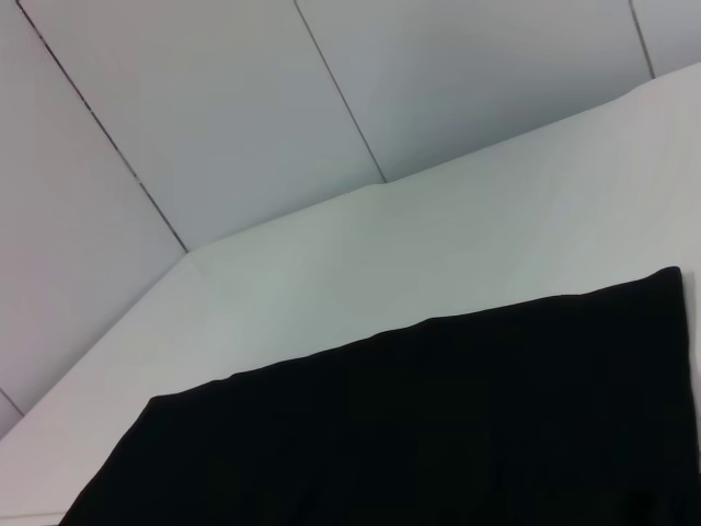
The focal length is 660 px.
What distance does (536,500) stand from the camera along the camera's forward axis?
0.362 meters

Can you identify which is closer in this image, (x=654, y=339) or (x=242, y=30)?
(x=654, y=339)

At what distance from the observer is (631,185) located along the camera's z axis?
0.624 meters

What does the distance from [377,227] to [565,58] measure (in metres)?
0.313

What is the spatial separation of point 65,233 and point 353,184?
0.446 m

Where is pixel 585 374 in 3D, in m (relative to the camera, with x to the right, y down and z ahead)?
(0.147, 0.070, 0.430)

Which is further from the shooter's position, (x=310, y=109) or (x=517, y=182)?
(x=310, y=109)

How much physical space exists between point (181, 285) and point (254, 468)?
23.09 inches

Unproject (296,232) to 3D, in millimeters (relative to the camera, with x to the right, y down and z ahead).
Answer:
(-91, -48, 996)

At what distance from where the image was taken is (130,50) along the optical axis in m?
0.970

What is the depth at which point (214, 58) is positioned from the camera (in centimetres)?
94.4

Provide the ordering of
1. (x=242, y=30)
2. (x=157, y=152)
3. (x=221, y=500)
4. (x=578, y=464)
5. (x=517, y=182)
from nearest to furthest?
(x=578, y=464) → (x=221, y=500) → (x=517, y=182) → (x=242, y=30) → (x=157, y=152)

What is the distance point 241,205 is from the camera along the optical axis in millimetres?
1093

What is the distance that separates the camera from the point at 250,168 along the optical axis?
104.1 centimetres

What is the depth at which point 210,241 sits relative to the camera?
1.167 meters

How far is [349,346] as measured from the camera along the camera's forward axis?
614mm

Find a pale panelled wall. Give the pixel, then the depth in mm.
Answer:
[275, 110], 968 mm

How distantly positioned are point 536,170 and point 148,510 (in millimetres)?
532
